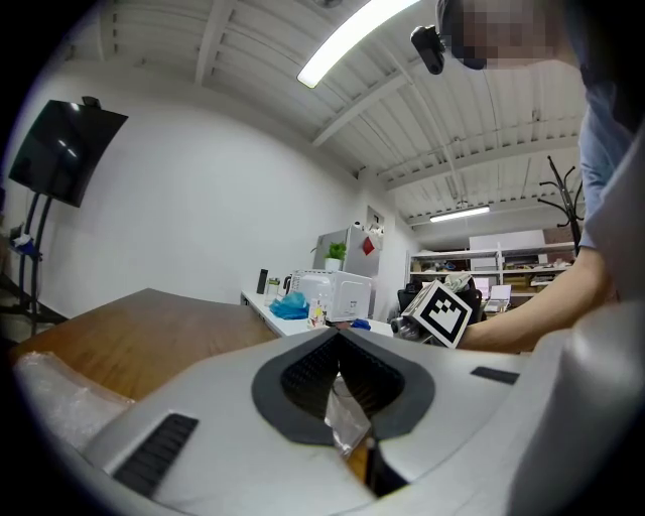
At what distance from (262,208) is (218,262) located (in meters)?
0.63

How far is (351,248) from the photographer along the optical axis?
1340 mm

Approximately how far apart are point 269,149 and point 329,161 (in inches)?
33.50

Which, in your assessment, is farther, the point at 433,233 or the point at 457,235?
the point at 433,233

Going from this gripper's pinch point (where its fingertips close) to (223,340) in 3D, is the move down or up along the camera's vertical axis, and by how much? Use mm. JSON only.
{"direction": "down", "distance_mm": 184}

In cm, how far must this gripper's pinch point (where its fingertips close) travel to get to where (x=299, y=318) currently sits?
62.0

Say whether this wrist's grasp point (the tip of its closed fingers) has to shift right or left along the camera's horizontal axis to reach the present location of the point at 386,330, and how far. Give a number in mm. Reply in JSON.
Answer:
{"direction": "right", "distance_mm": 247}

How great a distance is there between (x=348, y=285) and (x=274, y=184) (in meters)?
1.28

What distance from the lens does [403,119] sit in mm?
1338

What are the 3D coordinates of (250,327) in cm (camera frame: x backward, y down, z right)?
(-48.5, 26.9, -30.0)

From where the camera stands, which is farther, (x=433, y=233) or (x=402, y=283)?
(x=433, y=233)

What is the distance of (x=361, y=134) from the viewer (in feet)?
5.50

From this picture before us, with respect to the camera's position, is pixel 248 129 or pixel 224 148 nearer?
pixel 224 148

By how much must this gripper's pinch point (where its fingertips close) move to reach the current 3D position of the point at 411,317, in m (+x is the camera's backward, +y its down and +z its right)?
(-0.055, 0.025, 0.088)

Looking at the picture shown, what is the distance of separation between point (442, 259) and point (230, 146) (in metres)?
4.07

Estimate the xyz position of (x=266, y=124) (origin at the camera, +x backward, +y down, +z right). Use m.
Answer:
(-1.334, -1.464, -0.745)

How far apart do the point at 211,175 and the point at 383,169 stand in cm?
234.7

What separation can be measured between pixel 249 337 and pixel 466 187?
3413 mm

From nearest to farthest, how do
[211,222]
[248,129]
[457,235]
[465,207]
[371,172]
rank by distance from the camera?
1. [211,222]
2. [248,129]
3. [371,172]
4. [465,207]
5. [457,235]

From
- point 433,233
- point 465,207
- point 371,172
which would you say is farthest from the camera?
point 433,233

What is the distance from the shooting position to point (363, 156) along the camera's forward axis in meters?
2.05

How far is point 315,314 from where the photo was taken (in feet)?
1.79

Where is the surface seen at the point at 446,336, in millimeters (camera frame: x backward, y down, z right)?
(-134, 93, 128)

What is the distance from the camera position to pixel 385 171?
7.341 feet

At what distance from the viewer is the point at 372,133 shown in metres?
1.63

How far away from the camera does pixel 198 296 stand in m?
0.94

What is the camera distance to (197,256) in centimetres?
95.4
